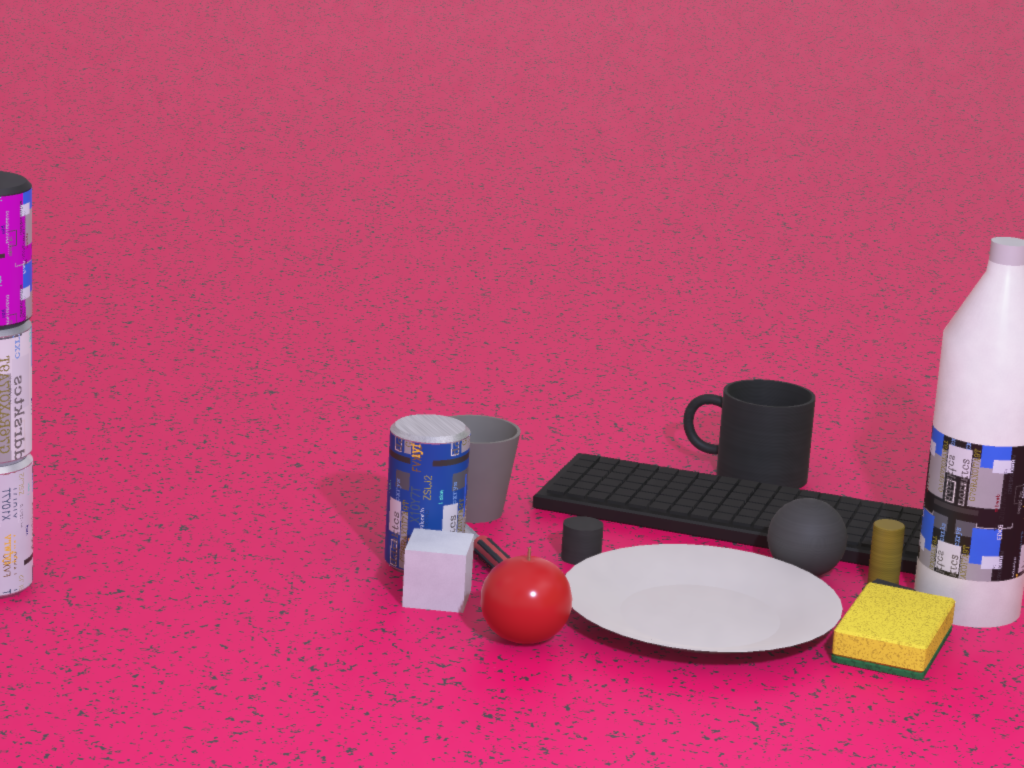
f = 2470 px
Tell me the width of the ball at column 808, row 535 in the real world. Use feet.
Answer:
0.2
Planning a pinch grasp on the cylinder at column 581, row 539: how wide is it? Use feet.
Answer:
0.1
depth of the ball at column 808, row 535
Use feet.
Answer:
6.7
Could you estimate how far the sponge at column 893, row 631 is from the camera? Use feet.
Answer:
6.3
